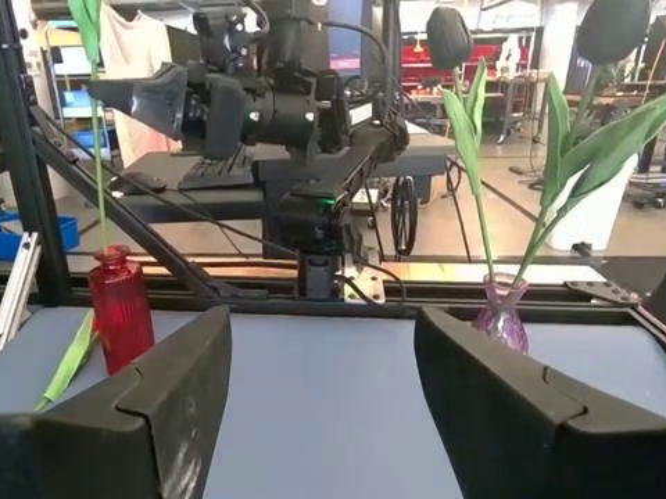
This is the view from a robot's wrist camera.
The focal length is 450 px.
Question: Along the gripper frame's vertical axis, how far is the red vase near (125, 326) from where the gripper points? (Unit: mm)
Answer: down by 169 mm

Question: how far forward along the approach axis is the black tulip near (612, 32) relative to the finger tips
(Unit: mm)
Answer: 183 mm

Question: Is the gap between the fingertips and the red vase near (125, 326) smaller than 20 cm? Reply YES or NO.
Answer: NO

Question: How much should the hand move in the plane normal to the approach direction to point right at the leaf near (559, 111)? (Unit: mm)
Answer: right by 179 mm; up by 39 mm

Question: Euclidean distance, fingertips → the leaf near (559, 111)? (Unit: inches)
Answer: 11.5 in

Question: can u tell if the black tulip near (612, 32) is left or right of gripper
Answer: right

